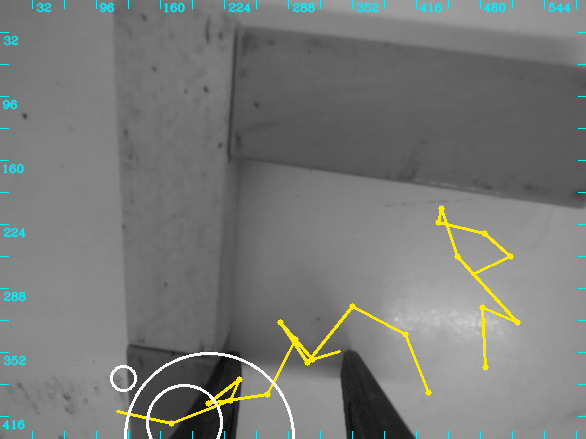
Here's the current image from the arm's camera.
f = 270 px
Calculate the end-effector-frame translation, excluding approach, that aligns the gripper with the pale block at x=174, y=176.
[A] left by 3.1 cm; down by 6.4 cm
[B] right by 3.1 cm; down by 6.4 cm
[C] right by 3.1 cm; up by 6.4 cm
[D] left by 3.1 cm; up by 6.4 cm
D
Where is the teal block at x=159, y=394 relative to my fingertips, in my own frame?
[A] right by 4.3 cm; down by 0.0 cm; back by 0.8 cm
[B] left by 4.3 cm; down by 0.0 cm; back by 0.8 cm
B
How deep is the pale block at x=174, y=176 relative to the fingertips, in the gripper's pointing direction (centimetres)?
0.6 cm
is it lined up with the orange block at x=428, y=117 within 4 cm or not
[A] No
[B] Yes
A
